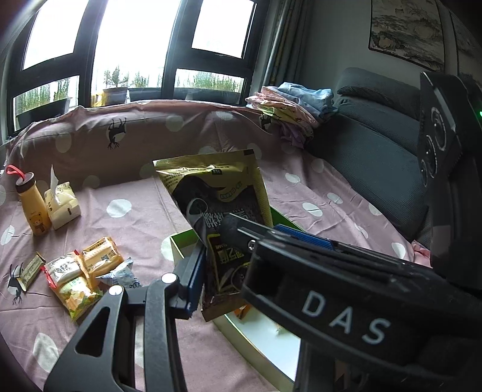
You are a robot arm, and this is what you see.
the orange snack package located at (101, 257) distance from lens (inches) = 9.0
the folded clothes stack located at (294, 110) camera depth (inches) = 27.9
